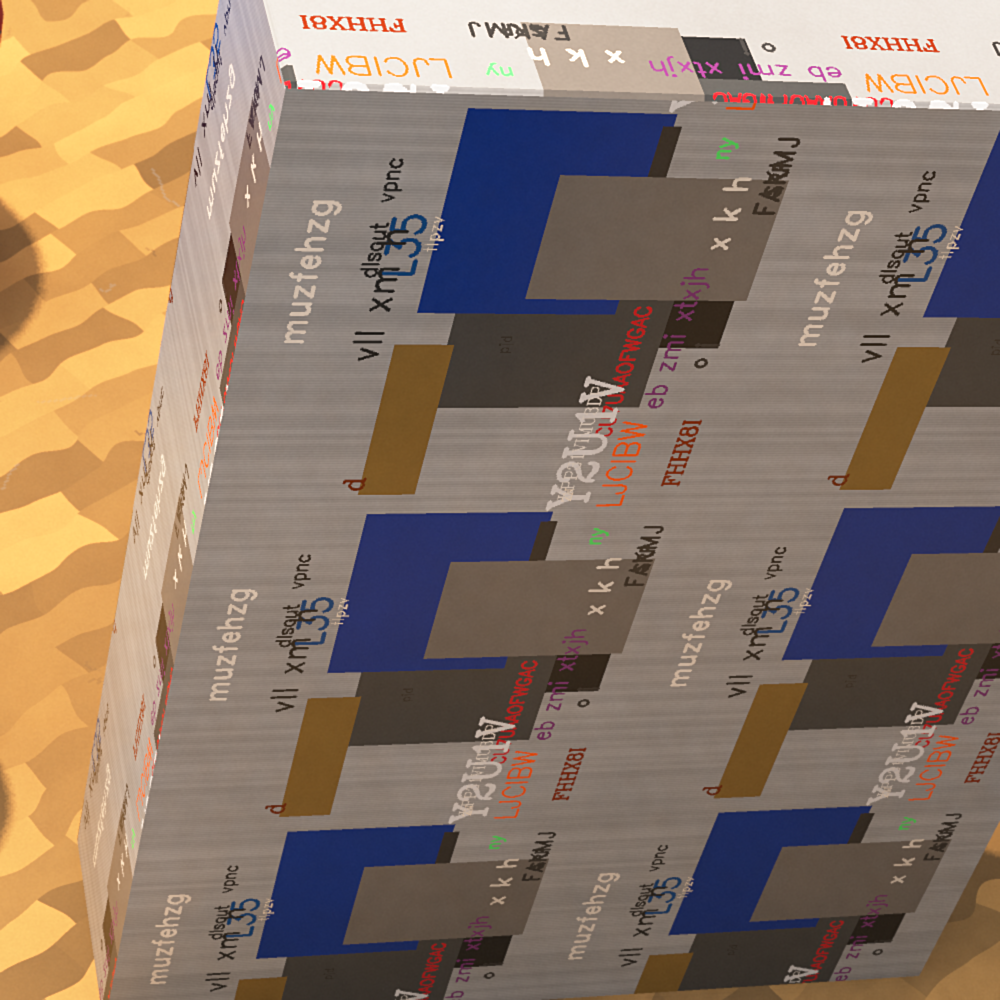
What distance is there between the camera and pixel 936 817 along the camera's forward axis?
2.174ft

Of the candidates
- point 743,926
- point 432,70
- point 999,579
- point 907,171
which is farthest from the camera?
point 743,926

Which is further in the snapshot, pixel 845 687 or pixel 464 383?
pixel 845 687

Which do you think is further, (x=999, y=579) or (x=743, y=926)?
(x=743, y=926)

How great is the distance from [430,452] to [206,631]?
0.060 m

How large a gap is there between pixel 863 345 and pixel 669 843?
15.1 centimetres

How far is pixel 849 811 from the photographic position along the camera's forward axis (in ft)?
2.144

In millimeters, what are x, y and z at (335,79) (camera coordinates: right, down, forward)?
(-26, -68, 473)

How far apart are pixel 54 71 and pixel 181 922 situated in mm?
345

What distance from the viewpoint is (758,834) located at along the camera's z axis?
653 millimetres

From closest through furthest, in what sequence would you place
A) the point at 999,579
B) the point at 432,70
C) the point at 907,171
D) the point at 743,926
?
the point at 432,70
the point at 907,171
the point at 999,579
the point at 743,926

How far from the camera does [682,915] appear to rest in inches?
26.37

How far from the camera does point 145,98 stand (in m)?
0.888

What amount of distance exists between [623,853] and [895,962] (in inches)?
3.73

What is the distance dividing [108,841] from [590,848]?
10.6 centimetres

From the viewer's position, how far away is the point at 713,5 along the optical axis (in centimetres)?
51.0

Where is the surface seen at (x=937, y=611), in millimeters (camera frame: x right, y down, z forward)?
(90, 23, 607)

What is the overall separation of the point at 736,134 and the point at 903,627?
0.148 metres

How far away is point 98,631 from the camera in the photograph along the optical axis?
2.413ft

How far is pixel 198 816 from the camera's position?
605 mm

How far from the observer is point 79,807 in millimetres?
696

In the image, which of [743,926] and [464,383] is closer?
[464,383]

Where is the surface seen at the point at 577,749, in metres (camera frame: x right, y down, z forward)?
(0.016, 0.052, 0.615)
